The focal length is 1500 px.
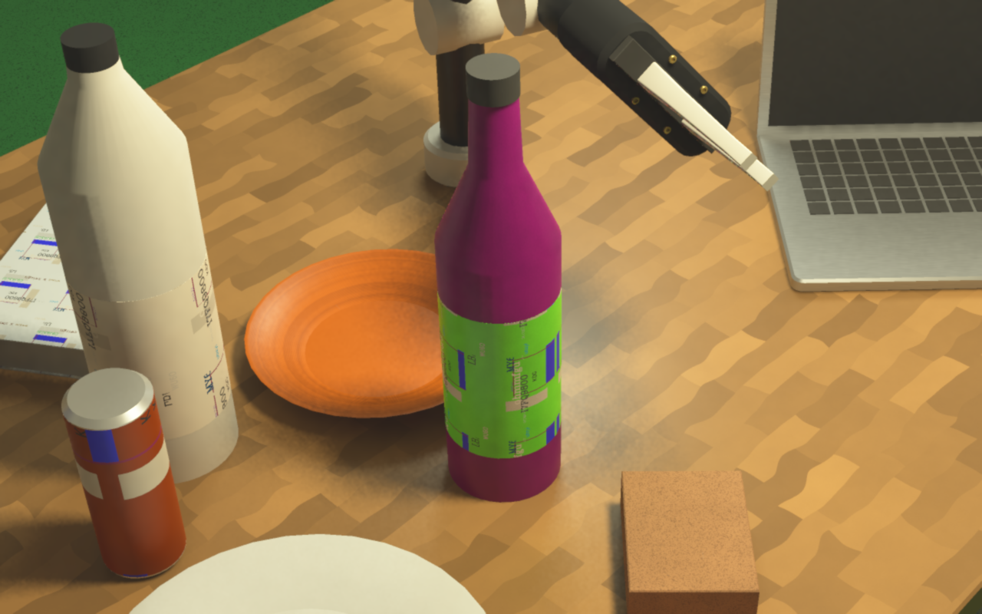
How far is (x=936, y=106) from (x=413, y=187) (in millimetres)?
453

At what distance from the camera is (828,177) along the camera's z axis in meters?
1.246

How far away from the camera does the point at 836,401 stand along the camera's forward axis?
1.049m

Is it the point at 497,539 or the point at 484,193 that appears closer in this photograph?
the point at 484,193

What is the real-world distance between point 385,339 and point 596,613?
0.295m

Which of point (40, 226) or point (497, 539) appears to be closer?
point (497, 539)

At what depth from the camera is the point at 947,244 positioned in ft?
3.838

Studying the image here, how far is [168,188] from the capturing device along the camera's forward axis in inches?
34.57

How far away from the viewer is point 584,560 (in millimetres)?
940

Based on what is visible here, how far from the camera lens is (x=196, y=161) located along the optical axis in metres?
1.315

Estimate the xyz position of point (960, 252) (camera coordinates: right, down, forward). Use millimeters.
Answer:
(363, -42, 1161)

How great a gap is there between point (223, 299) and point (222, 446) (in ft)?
0.592

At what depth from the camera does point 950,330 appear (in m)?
1.106

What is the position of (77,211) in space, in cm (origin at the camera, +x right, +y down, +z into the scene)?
(-23.9, -5.5, 86.9)

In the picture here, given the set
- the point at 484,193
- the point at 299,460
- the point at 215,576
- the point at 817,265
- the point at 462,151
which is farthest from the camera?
the point at 462,151

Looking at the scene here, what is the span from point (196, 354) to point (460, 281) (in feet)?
0.627

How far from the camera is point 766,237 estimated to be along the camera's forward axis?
1204 millimetres
